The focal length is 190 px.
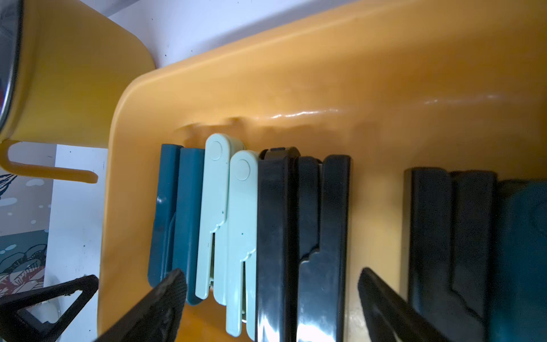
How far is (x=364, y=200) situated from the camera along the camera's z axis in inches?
5.44

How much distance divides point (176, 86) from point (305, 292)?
170 millimetres

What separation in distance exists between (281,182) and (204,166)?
0.082 meters

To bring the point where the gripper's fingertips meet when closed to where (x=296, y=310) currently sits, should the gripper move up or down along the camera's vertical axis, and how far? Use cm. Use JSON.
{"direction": "down", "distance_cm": 3.8}

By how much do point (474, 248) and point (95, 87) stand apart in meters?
0.327

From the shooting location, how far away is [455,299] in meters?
0.095

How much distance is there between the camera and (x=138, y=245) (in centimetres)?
19.3

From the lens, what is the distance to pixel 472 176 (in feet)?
0.315

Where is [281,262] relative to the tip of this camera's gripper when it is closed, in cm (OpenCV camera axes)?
(0.6, 0.9, 3.4)

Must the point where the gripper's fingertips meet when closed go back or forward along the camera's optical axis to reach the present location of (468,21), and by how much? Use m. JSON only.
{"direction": "back", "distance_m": 0.020}

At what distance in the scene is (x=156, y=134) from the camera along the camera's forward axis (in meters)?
0.199

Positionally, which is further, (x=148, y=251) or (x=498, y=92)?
(x=148, y=251)

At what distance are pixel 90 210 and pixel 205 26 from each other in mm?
361

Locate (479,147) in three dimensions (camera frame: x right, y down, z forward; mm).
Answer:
(120, -12, 111)

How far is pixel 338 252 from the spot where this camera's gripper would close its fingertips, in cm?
4.4

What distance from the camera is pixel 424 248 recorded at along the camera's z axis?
0.100m

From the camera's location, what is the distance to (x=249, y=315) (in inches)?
5.98

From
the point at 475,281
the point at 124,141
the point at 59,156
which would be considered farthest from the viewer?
the point at 59,156

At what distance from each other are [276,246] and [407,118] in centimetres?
11.9

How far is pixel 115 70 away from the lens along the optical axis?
21.4cm

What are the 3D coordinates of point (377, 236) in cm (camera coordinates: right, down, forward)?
(7.3, 4.4, 13.4)

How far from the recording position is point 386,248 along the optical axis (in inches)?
5.15

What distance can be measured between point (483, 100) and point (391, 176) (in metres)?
0.060

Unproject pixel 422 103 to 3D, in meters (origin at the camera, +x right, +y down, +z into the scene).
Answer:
(0.095, -0.039, 0.121)

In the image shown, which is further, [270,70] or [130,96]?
[130,96]

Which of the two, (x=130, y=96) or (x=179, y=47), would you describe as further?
(x=179, y=47)

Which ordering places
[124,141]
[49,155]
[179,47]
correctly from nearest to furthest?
[124,141] < [179,47] < [49,155]
